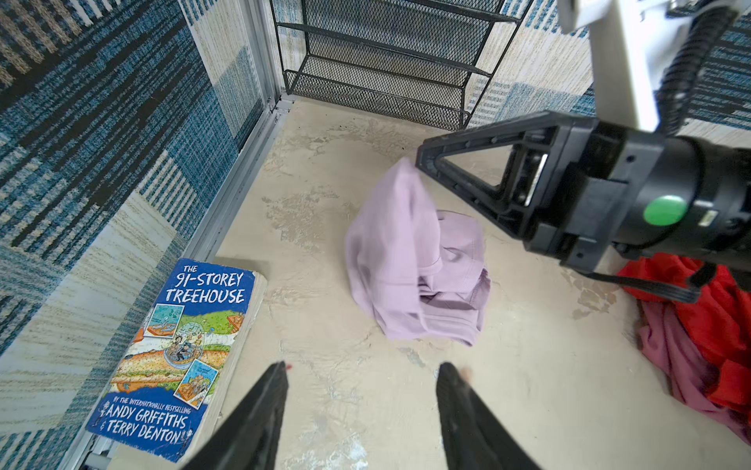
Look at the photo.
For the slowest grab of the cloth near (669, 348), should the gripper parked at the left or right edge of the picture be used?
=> Left.
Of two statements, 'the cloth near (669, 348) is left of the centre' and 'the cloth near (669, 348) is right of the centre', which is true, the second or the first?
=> The second.
